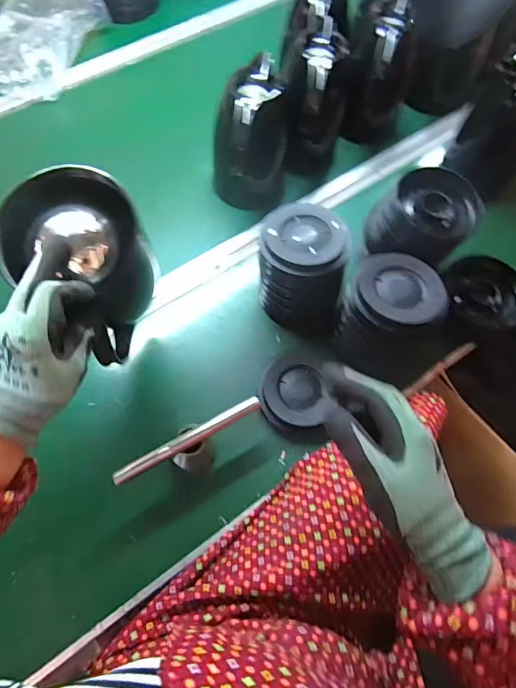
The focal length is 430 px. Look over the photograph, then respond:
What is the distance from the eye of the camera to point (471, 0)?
749 millimetres

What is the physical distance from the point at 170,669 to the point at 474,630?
19.3 centimetres

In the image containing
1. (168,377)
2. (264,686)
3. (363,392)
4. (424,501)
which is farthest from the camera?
(168,377)

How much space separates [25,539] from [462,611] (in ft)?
1.598

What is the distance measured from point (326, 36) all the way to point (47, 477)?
775mm

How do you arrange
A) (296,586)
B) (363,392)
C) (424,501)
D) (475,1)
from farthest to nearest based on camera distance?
1. (475,1)
2. (296,586)
3. (363,392)
4. (424,501)

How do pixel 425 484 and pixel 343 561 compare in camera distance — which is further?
pixel 343 561

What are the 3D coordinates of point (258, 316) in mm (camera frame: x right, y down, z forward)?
(-2, -43, 678)

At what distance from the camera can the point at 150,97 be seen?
0.896m

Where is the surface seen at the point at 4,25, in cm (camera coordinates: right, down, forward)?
(-54.7, -68.6, 90.0)

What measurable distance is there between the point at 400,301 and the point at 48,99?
804 mm

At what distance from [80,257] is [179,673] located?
0.338 meters

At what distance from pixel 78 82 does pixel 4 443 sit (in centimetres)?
82.5

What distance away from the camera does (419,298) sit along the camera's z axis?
0.560 meters

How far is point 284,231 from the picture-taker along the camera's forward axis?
601mm

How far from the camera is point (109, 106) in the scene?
0.896 m

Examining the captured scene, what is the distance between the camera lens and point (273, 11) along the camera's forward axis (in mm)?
790

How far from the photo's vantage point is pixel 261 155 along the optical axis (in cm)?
68.9

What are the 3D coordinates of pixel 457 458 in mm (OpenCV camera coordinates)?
(312, 179, 702)

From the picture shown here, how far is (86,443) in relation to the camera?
0.598 m

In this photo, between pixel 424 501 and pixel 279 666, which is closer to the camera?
pixel 279 666

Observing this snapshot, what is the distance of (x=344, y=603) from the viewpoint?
17.29 inches

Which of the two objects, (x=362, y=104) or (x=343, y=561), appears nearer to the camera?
(x=343, y=561)
